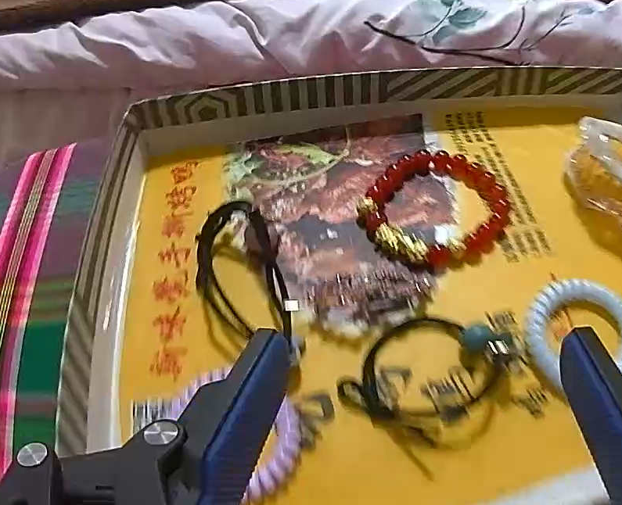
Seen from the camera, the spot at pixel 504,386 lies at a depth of 6.8 inches.
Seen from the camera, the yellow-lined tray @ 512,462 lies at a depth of 6.1 inches.
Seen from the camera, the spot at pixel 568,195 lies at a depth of 9.0 inches.
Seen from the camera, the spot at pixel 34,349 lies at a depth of 8.1 inches.
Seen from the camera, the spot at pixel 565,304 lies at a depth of 7.5 inches.
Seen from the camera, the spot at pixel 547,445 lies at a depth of 6.2 inches.
